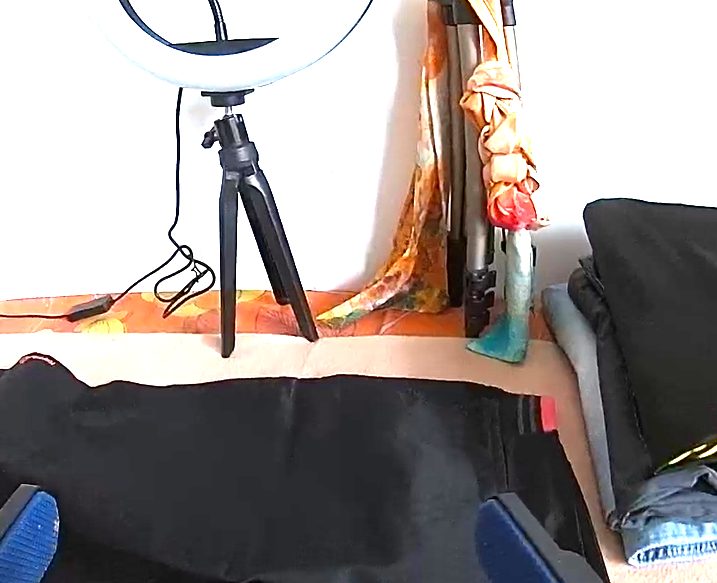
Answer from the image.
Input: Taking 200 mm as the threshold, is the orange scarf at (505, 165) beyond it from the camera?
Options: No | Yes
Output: Yes
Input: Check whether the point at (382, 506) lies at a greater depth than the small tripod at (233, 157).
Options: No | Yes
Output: No
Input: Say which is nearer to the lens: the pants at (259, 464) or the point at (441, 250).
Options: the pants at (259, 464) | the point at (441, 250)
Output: the pants at (259, 464)
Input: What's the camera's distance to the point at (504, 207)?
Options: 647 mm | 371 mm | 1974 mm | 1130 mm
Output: 371 mm
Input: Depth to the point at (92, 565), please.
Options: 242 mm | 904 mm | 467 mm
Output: 242 mm
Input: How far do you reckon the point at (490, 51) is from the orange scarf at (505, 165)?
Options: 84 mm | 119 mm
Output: 84 mm
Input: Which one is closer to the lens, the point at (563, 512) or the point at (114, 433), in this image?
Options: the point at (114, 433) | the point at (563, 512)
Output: the point at (563, 512)
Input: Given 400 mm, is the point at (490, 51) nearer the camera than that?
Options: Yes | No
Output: Yes
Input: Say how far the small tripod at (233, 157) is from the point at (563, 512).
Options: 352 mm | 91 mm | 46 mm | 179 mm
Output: 352 mm
